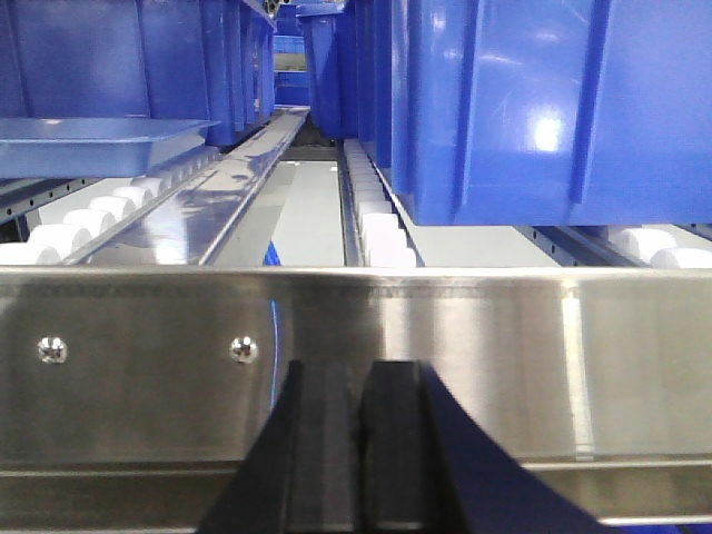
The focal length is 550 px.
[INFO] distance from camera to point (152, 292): 18.2 centimetres
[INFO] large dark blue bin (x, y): (545, 101)
